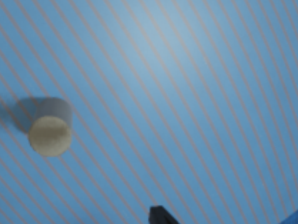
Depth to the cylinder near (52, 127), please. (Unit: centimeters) About 22.9 cm.
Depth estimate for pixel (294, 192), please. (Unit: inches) About 14.6 in.
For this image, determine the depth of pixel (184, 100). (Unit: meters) About 0.302 m.
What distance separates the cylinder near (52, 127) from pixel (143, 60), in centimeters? About 10.0 cm.
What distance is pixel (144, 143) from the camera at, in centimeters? About 30.7 cm.
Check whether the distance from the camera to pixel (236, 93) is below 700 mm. Yes.
